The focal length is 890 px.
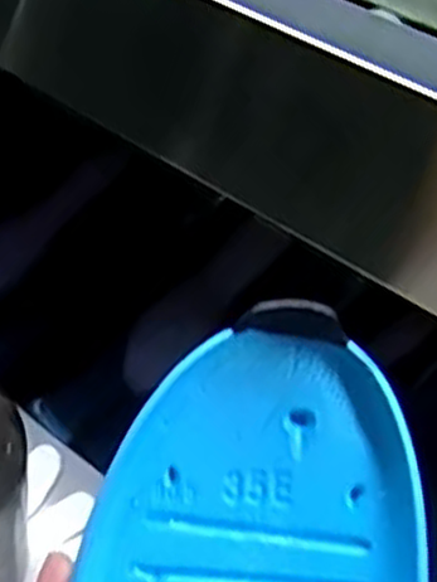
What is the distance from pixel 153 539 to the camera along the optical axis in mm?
247

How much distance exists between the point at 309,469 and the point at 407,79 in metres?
0.171

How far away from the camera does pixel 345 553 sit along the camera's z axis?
0.247m

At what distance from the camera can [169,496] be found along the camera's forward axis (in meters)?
0.248

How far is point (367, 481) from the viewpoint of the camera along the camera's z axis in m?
0.247

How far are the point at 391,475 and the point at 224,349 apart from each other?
0.182 ft

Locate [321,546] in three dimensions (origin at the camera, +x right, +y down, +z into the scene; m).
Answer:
(0.028, 0.069, 0.248)

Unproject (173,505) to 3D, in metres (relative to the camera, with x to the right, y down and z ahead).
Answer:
(-0.013, 0.059, 0.248)

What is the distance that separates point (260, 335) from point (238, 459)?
0.035 meters

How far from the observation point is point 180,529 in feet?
0.815

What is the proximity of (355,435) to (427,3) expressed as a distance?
0.770 feet

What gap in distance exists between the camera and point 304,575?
0.248 metres

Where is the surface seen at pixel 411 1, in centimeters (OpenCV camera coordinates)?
(8.6, -13.0, 40.1)

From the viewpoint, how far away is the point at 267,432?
25.0cm

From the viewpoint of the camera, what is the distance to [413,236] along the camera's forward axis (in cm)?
87.4

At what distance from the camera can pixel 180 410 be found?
247 millimetres

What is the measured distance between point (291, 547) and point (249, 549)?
0.011 m
